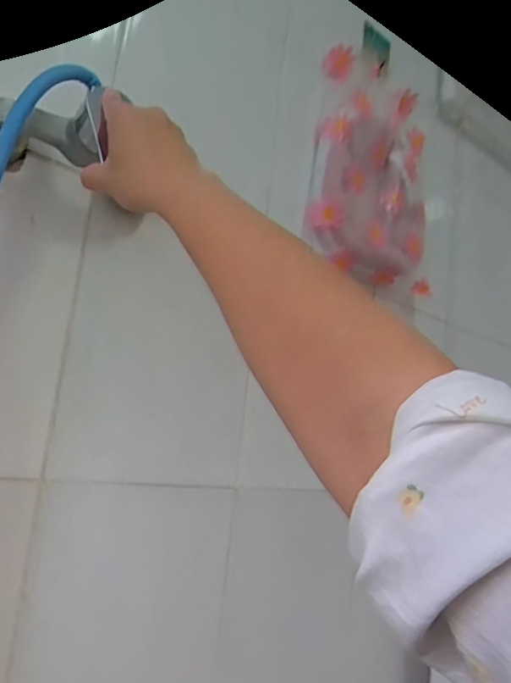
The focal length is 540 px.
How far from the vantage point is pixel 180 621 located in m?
0.658

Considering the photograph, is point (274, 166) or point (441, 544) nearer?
point (441, 544)

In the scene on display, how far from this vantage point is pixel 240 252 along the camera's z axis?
11.98 inches

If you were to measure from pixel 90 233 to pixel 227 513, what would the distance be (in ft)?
1.208

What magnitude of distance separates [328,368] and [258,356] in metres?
0.050

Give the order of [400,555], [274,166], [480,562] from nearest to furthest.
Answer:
[480,562], [400,555], [274,166]

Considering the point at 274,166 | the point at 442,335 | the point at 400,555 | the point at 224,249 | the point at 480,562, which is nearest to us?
the point at 480,562

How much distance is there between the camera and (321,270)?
275 millimetres

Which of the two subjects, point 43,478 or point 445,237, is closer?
point 43,478

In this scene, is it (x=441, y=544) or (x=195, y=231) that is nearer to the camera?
(x=441, y=544)

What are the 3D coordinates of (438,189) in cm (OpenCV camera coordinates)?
(36.6, -30.3, 107.1)

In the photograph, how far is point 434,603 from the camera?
17.7 cm

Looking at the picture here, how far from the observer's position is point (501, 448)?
7.45 inches

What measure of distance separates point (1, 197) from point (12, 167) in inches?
1.28

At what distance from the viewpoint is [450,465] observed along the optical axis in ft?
0.618

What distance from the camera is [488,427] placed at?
7.57 inches

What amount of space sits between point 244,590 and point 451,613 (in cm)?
52.0

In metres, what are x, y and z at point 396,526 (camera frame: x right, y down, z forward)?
(0.050, 0.066, 0.190)

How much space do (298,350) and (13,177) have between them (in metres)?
0.412

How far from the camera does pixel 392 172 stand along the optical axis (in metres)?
0.872

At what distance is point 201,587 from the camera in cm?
66.0

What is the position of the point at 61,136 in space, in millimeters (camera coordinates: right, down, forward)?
(-181, -191, 498)

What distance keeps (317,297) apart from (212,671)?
576 millimetres
